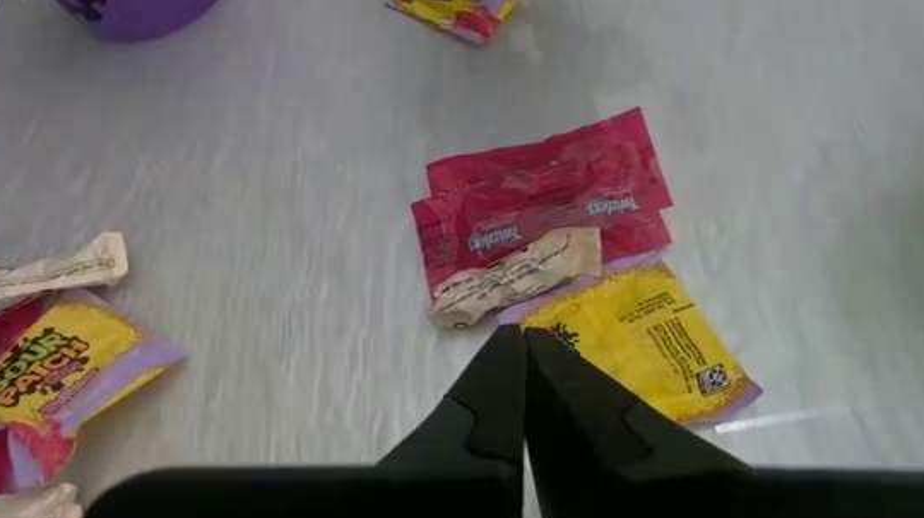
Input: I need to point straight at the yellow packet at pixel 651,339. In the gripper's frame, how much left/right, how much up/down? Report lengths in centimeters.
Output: Right 6.1 centimeters and down 5.5 centimeters
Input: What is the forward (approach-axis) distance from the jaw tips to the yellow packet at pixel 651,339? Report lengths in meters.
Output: 0.100 meters
